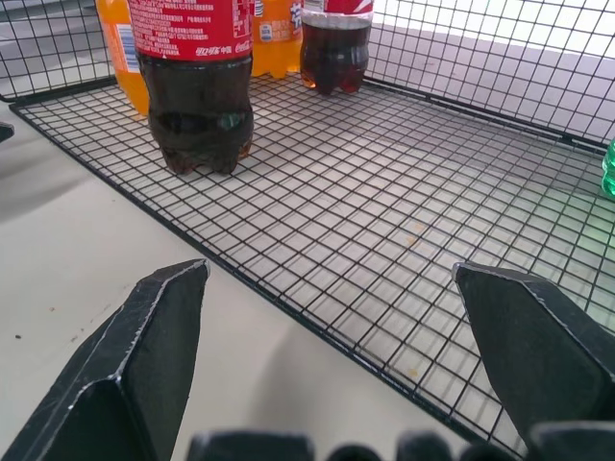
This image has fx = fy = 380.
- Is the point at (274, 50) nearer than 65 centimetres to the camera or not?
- yes
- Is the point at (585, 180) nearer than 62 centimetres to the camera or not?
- yes
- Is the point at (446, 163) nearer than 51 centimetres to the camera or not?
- yes
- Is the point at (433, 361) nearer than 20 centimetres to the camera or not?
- yes
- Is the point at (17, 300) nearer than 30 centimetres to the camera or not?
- yes
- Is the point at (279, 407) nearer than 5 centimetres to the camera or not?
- no
